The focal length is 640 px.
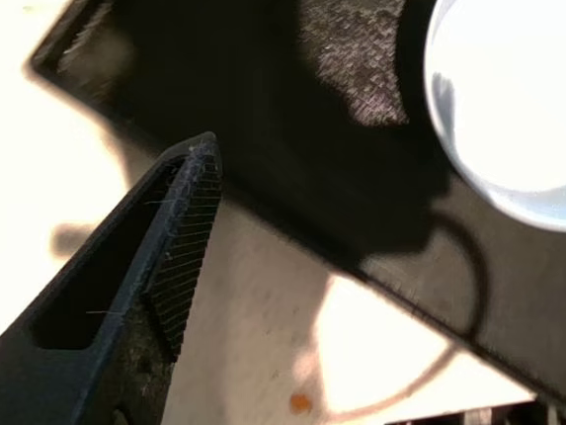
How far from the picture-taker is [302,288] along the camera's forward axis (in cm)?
28.8

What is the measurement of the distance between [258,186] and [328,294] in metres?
0.058

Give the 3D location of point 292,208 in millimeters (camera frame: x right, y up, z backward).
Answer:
(4, 2, -275)

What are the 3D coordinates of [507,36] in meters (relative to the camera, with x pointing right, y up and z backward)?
(0.098, 0.077, -0.272)

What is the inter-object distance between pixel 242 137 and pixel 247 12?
0.052 meters

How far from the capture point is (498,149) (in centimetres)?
27.4

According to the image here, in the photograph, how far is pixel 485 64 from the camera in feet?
0.895

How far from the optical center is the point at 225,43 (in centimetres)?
26.9

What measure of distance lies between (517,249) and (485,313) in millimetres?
33

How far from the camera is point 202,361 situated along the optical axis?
286 millimetres

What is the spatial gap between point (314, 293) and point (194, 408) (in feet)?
0.229

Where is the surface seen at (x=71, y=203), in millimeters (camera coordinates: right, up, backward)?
(-84, 4, -277)

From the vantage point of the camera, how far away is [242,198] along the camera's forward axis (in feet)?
0.892

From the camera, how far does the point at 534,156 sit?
27.4 centimetres

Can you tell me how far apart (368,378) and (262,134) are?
0.119 m

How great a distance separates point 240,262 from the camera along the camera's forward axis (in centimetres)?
28.4

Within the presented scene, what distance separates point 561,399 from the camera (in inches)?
11.26

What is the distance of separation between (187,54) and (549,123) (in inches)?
6.23
